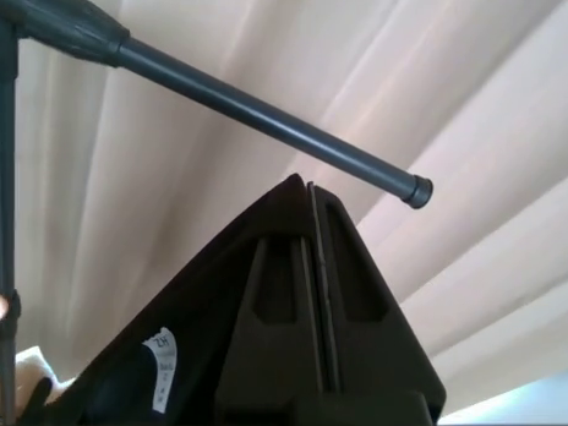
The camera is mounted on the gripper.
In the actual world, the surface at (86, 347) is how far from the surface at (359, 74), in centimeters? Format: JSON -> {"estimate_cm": 94.4}
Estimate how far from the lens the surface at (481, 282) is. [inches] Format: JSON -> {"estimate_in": 26.7}
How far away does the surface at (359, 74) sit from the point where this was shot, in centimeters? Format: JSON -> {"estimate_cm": 44.2}
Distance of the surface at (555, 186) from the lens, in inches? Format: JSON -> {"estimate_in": 20.5}
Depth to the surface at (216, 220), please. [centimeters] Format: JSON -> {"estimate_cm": 63.4}
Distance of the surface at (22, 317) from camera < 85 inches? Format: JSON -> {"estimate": true}
